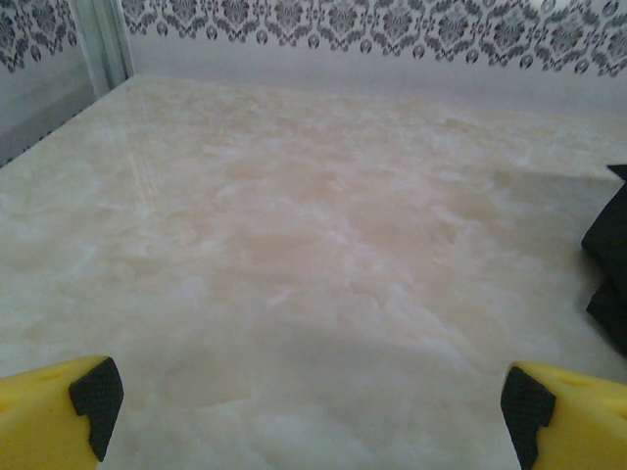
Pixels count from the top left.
How much distance separates the camera from the surface at (289, 196) (centimetres)? No need to be exact.
28 cm
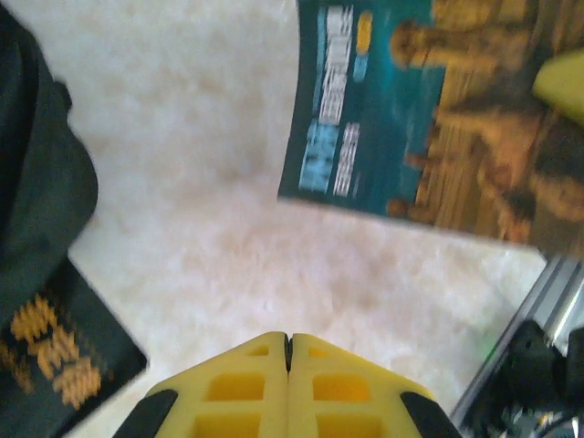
How much distance separates the camera from the surface at (289, 26) (centimetres)? No need to be exact.
57 cm
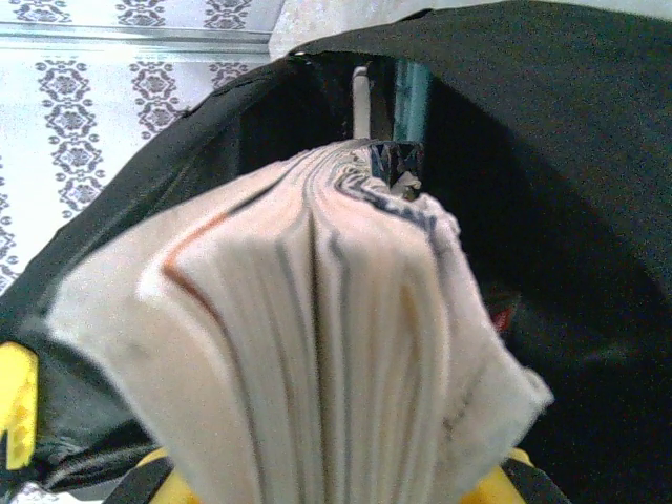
How much distance separates the camera from the surface at (11, 111) (centimetres)? No need to be exact.
62 cm
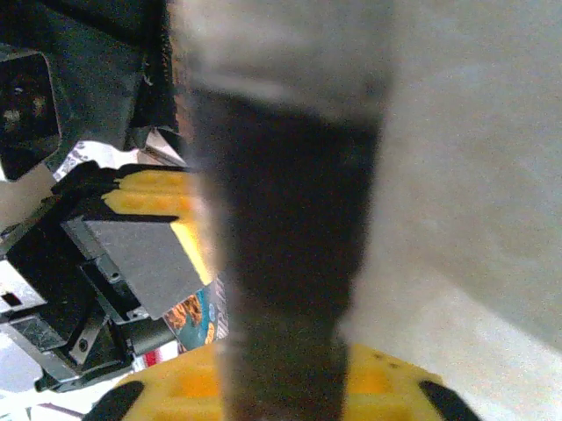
How much distance separates the camera from the surface at (180, 224) (centimetres)? No need to be exact.
14 cm
